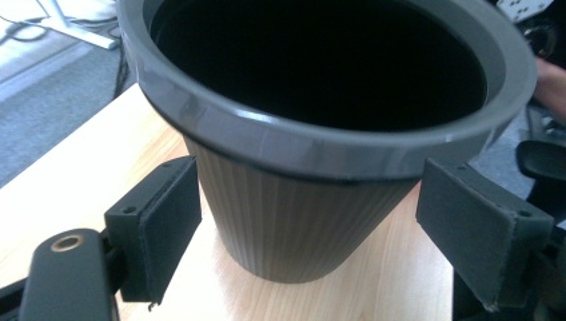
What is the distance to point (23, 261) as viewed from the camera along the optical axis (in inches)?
13.45

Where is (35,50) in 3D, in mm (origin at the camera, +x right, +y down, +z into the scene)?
(-1348, -600, 1566)

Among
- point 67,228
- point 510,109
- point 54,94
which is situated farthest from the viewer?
point 54,94

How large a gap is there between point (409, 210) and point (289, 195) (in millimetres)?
317

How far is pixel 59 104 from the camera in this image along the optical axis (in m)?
1.33

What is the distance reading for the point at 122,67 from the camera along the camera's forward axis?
1.53 m

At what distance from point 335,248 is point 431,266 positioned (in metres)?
0.20

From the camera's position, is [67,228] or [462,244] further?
[67,228]

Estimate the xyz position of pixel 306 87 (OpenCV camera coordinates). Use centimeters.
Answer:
(2.5, -7.9, 31.4)

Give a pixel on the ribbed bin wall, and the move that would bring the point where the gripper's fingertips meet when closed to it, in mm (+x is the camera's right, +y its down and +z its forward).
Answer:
(301, 221), offset (2, 32, 75)

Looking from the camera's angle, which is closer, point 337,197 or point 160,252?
point 160,252

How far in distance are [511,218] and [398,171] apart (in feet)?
0.21

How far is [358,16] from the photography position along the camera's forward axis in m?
0.26

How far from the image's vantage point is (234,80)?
0.961 ft

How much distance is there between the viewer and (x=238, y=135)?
13.4 cm

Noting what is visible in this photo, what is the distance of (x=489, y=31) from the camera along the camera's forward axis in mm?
202

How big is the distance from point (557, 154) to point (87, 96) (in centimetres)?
169.0

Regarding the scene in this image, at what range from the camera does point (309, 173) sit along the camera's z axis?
0.443 ft
